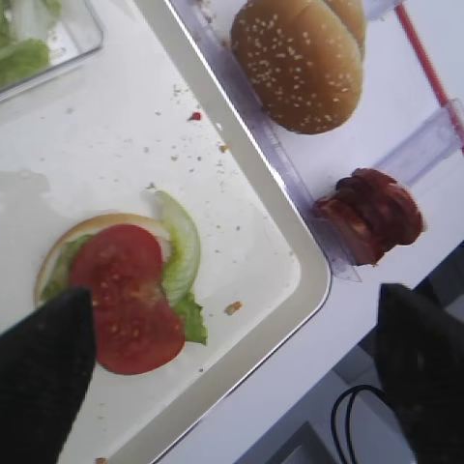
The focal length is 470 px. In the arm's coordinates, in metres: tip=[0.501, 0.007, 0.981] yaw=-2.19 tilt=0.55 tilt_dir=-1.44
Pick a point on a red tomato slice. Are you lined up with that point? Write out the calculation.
Red tomato slice: pixel (119, 265)
Spot straight below the gripper: (116, 257)
Offset right in the picture ≈ 0.002 m
Offset up in the picture ≈ -0.004 m
Picture right, in the arm's axes = (cos(yaw), sin(yaw)) = (cos(-2.19), sin(-2.19)) = (-0.580, -0.814)
Picture up, in the arm's axes = (-sin(yaw), cos(yaw)) = (0.814, -0.580)
Move = offset right × picture right + offset up × picture up = 0.002 × (-0.580, -0.814) + (-0.004) × (0.814, -0.580) = (-0.004, 0.001) m
Goal = tip + move = (0.501, 0.007) + (-0.004, 0.001) = (0.497, 0.008) m
Distance to move = √((-0.004)² + 0.001²) = 0.004 m
Lined up (within 0.02 m)? 0.004 < 0.02, so yes
